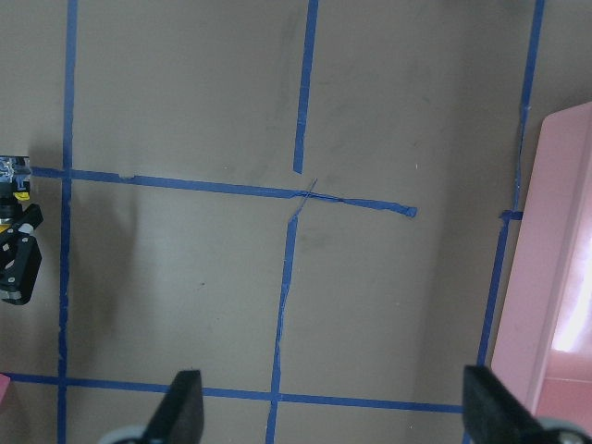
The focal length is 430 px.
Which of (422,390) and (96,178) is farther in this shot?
(422,390)

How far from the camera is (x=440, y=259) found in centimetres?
48.2

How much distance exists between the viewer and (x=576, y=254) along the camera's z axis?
48.5cm

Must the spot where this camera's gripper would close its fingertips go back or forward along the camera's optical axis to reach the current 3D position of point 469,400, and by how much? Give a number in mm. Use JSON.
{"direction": "back", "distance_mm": 20}

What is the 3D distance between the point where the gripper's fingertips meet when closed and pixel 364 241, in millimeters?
325

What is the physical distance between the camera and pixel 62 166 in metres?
0.455

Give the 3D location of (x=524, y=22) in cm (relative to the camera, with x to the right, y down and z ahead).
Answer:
(23.9, -21.1, 45.0)

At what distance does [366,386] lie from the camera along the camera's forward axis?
50.0 cm

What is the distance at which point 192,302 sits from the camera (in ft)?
1.574

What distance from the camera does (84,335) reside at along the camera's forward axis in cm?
48.1

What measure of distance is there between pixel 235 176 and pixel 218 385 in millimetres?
240

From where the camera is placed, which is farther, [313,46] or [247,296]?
[247,296]

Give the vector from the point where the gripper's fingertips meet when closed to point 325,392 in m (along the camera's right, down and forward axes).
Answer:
(0.020, 0.139, 0.339)

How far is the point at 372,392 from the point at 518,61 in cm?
40.1

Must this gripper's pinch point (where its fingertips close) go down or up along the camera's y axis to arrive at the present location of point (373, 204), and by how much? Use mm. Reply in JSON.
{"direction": "up", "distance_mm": 78}

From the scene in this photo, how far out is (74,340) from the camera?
0.482 meters

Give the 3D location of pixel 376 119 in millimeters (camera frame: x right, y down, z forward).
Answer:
(85, -111, 459)

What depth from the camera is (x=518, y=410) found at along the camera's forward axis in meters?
0.115

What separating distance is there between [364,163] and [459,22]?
0.572 ft

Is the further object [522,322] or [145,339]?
[145,339]

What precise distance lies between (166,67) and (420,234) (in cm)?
32.4

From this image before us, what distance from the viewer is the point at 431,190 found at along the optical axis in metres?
0.471

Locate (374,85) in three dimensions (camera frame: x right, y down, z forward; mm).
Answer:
(81, -146, 454)

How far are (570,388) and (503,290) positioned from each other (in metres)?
0.139

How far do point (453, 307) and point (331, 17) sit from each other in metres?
0.344
